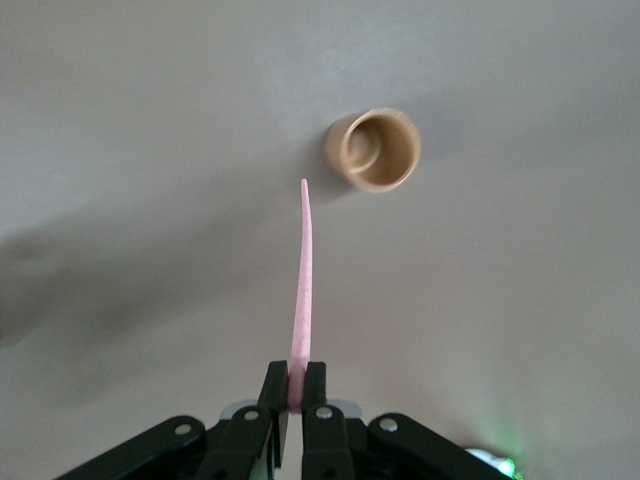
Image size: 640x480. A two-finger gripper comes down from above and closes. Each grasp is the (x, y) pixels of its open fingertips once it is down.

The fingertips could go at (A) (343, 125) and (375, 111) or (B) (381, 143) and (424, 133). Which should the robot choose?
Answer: B

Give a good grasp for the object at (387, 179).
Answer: [[325, 178], [369, 161]]

